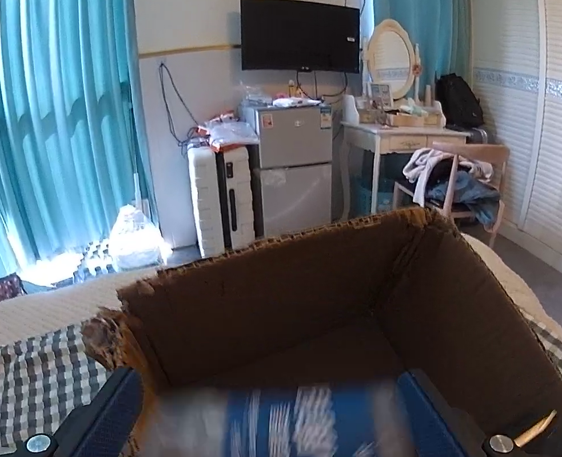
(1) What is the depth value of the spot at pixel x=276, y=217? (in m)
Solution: 1.84
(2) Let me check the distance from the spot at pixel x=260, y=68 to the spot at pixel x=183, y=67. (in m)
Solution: 0.42
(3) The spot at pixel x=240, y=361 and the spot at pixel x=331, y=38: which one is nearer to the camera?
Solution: spot at pixel x=240, y=361
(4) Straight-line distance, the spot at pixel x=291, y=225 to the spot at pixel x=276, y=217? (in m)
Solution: 0.10
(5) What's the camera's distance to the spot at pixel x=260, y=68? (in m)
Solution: 1.82
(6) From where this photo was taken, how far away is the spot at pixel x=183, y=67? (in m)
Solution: 1.74
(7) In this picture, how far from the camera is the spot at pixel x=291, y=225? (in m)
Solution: 1.89
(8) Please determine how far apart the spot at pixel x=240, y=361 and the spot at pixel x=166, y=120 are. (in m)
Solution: 1.81
